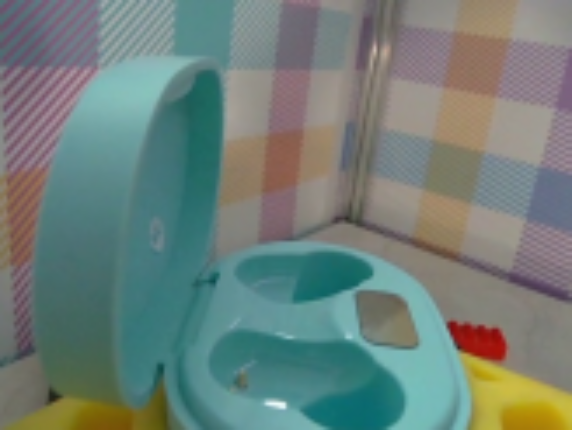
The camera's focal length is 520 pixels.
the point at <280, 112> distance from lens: 28.5 in
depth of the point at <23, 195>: 18.3 in
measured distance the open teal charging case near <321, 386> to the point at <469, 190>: 32.6 in
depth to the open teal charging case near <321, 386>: 2.8 in
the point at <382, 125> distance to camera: 35.8 in
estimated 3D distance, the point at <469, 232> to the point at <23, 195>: 26.2 in
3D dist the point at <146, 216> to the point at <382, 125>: 34.1 in
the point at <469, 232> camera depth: 33.8 in
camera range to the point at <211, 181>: 3.9 in
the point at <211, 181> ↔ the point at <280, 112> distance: 25.3 in
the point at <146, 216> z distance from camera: 3.1 in
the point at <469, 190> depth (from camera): 33.2 in
